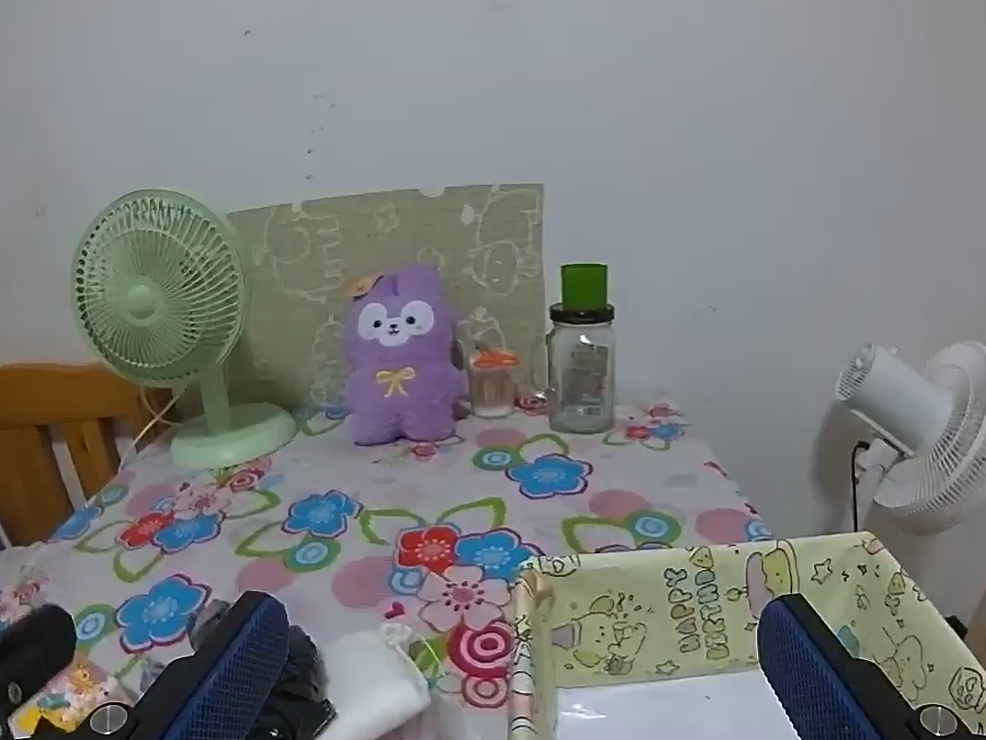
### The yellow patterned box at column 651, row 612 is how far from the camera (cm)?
27.0 cm.

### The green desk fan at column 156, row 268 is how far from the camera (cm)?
45.7 cm.

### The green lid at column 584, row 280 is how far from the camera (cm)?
58.6 cm.

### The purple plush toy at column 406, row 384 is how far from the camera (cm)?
61.9 cm.

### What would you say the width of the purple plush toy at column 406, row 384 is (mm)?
122 mm.

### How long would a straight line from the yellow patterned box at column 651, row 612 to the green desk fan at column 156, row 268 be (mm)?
529 mm.

